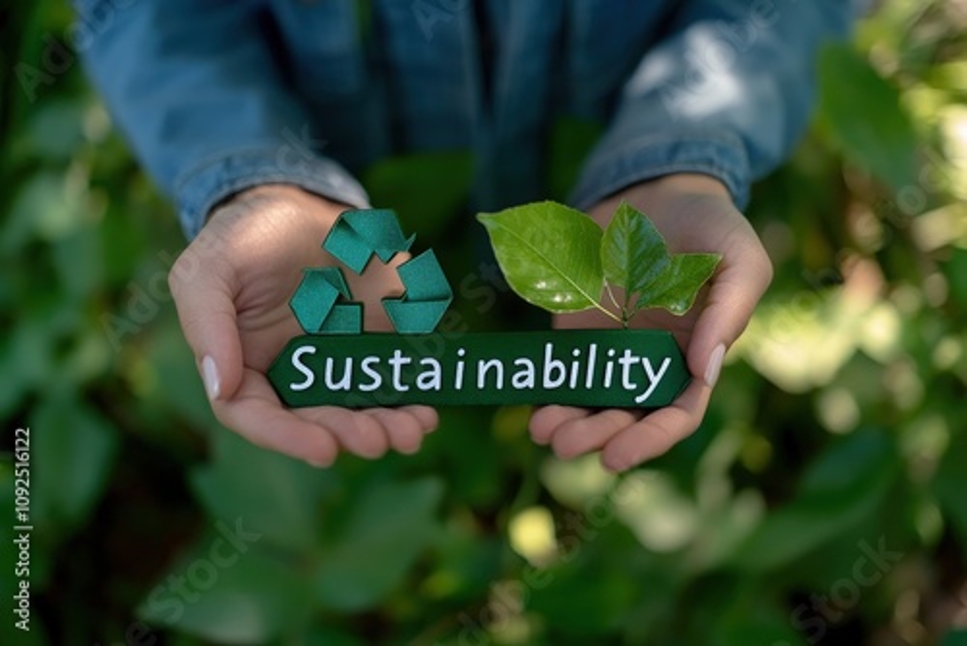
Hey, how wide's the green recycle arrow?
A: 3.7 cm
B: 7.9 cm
B
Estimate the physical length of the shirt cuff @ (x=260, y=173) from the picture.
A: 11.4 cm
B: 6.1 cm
A
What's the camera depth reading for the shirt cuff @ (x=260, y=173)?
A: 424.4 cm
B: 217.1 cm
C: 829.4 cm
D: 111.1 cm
D
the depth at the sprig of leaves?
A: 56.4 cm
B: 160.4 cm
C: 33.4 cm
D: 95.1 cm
D
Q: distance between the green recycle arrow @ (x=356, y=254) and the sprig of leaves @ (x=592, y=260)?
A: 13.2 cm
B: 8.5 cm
A
